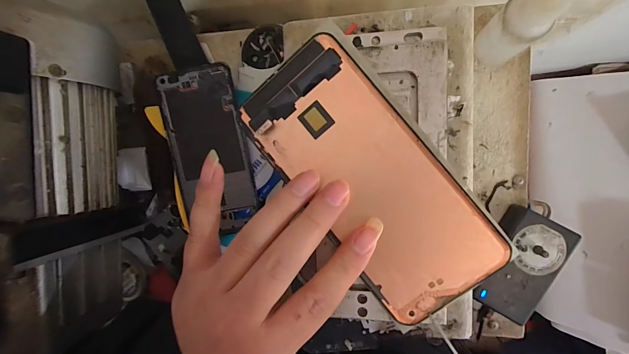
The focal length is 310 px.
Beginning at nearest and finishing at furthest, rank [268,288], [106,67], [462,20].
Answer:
[268,288]
[462,20]
[106,67]

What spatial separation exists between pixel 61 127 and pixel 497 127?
368mm

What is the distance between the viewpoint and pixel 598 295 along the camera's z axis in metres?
0.68

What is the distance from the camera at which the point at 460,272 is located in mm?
170

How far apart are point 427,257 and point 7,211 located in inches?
11.01

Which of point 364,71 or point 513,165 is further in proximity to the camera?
point 513,165

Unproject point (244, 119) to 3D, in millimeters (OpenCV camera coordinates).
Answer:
(-42, -35, 183)

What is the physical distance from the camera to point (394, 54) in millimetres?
169

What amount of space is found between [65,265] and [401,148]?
263 mm

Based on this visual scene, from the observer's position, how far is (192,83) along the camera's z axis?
291 millimetres

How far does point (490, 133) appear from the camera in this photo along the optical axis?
0.28 m

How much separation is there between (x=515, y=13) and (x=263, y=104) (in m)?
0.18

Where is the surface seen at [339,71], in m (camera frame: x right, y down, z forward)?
(0.014, -0.059, 0.172)

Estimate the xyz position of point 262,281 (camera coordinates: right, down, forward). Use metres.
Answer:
(-0.027, 0.053, 0.157)

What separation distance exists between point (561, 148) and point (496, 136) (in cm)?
56.8

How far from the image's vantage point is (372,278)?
17.9 cm

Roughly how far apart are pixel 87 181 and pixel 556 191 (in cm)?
86.6

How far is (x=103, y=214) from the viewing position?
0.27m

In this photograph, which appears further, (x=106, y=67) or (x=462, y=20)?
(x=106, y=67)

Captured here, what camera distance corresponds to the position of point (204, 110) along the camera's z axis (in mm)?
287

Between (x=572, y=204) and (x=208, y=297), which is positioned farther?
(x=572, y=204)

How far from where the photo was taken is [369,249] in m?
0.17

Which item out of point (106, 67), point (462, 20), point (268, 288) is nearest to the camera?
point (268, 288)
